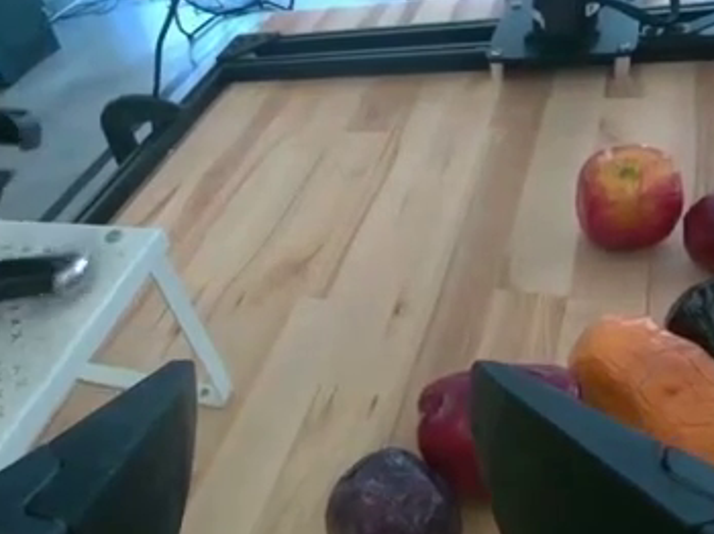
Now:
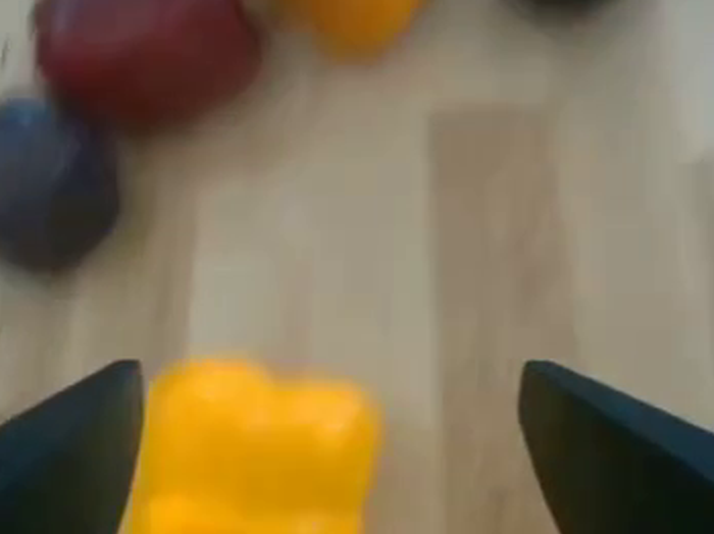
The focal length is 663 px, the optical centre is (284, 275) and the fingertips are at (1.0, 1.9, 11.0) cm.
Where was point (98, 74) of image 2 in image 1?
[464, 457]
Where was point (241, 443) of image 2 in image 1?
out of view
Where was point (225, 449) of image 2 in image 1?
out of view
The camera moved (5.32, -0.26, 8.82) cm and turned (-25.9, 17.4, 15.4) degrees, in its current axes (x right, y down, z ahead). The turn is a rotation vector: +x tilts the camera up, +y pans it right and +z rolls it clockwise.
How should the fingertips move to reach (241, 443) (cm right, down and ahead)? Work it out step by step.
Same point in image 1: out of view, so can't triangulate
Depth by eye ≈ 16.4 cm
Right of the camera = (x - centre x) * depth / focal length = (241 - 284) * 16.4 / 663 = -1.1 cm
Down from the camera = (y - centre y) * depth / focal length = (443 - 275) * 16.4 / 663 = 4.2 cm
From the fingertips = (right, down, depth) - fingertips = (-1.1, 4.2, 16.4) - (1.0, 1.9, 11.0) = (-2.1, 2.3, 5.4) cm
Between the fingers? no
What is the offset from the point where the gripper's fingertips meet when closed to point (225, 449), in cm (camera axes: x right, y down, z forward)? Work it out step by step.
Same point in image 1: out of view, so can't triangulate
Depth by eye ≈ 16.3 cm
Right of the camera = (x - centre x) * depth / focal length = (225 - 284) * 16.3 / 663 = -1.5 cm
Down from the camera = (y - centre y) * depth / focal length = (449 - 275) * 16.3 / 663 = 4.3 cm
From the fingertips = (right, down, depth) - fingertips = (-1.5, 4.3, 16.3) - (1.0, 1.9, 11.0) = (-2.5, 2.4, 5.3) cm
Between the fingers? no
